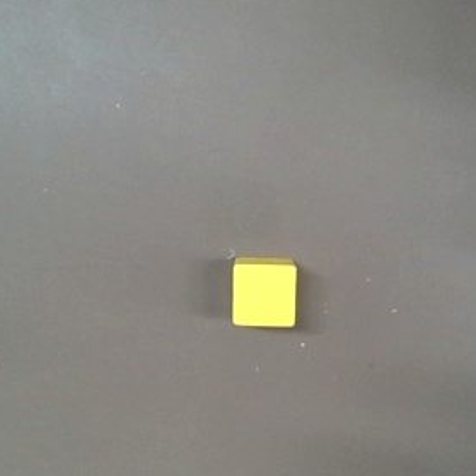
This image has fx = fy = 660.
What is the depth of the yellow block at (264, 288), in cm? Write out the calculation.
True size ≈ 5.4 cm
Edge pixels: (264, 258), (264, 326)
Apparent size = 326 - 258 = 68 px
Distance from the camera = focal length · true size / apparent size = 660 · 5.4 / 68 = 52.4 cm
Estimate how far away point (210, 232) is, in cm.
56.9
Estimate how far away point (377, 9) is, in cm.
53.6
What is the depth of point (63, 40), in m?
0.552
